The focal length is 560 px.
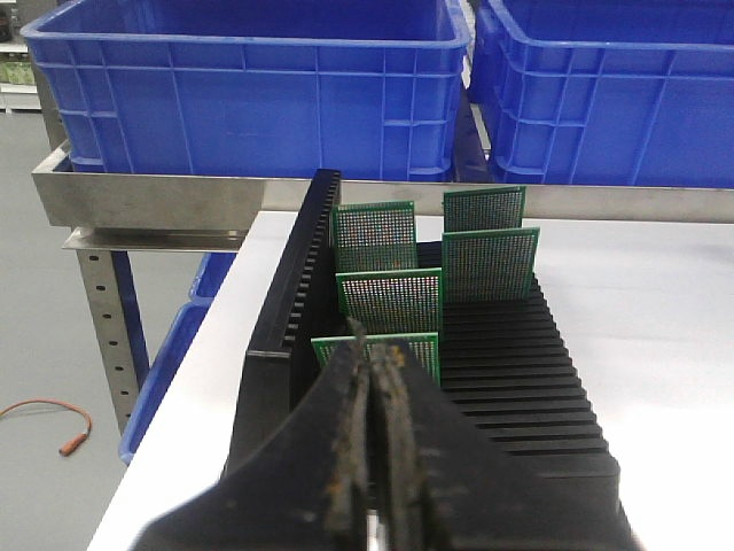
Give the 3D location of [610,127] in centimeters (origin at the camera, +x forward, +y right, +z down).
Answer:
(56.5, 24.2, -12.2)

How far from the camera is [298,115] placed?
562 millimetres

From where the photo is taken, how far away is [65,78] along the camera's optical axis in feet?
1.776

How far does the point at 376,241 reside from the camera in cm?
40.7

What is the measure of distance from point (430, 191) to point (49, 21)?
1.364 feet

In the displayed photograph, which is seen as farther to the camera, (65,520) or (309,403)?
(65,520)

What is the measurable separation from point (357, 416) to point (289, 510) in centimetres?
3.3

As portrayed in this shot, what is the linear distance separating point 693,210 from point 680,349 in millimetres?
255

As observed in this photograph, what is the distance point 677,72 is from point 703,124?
0.068 meters

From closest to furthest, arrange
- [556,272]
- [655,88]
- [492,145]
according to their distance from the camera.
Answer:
1. [556,272]
2. [655,88]
3. [492,145]

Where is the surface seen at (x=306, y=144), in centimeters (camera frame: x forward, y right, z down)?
(58.1, -6.3, -11.0)

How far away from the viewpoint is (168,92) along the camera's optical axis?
54.9 cm

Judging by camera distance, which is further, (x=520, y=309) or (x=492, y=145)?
(x=492, y=145)

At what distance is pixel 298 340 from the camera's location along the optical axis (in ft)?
0.882

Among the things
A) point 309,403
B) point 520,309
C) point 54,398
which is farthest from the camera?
point 54,398

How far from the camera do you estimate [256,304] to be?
1.482ft

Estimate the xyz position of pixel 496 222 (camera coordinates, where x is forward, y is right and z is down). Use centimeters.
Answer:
(43.3, 9.8, -2.1)

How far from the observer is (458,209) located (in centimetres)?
42.3

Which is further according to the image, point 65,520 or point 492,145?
point 65,520

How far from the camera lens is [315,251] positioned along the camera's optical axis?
0.339m

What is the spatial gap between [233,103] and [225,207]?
11.5 cm

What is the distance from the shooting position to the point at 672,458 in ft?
1.053

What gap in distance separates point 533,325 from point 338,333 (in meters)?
0.130
